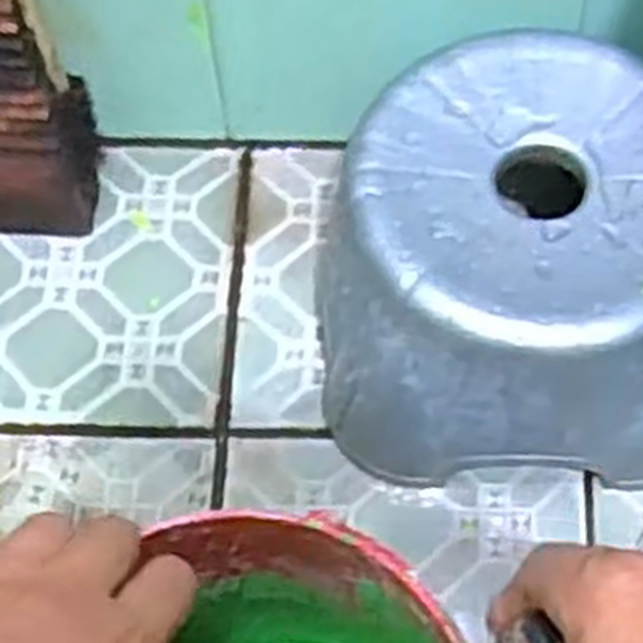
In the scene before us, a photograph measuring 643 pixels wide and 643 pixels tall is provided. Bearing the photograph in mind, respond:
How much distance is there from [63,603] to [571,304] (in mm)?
285

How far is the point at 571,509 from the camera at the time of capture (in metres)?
0.635

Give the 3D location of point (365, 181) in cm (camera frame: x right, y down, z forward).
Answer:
(2.2, -6.6, 59.2)

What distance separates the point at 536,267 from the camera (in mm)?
569

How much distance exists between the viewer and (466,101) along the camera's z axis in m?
0.618

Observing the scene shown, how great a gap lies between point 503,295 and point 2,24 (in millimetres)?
268

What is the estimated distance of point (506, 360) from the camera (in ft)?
1.803

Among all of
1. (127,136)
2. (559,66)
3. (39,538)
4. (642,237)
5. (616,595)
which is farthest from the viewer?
(127,136)

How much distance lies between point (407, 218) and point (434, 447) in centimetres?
11.7

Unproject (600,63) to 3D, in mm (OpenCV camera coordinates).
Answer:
(145, -132, 631)

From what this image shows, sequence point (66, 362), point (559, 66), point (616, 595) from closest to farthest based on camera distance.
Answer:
point (616, 595) < point (559, 66) < point (66, 362)

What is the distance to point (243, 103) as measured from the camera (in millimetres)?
740

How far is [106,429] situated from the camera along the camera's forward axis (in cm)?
67.8

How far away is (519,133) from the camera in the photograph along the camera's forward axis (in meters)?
0.612

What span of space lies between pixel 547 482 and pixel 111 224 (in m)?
0.305

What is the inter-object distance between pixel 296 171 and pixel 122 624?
45.1cm

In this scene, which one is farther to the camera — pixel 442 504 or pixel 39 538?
pixel 442 504

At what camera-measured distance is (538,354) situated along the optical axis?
0.545 meters

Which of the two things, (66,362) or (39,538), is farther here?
(66,362)

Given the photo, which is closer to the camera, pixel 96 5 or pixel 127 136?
pixel 96 5

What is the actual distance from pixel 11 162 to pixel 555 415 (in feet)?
1.077

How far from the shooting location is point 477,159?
0.605 m

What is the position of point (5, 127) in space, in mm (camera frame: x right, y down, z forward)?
(-162, -99, 658)
